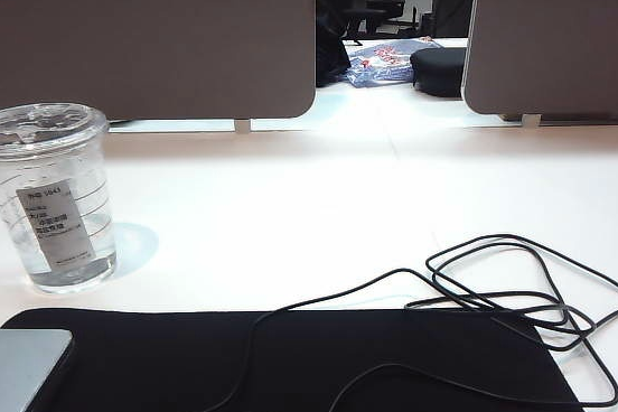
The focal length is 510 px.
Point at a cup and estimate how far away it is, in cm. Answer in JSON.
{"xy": [37, 153], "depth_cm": 32.9}
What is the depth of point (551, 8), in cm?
62.8
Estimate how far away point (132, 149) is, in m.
0.665
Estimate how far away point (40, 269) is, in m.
0.376
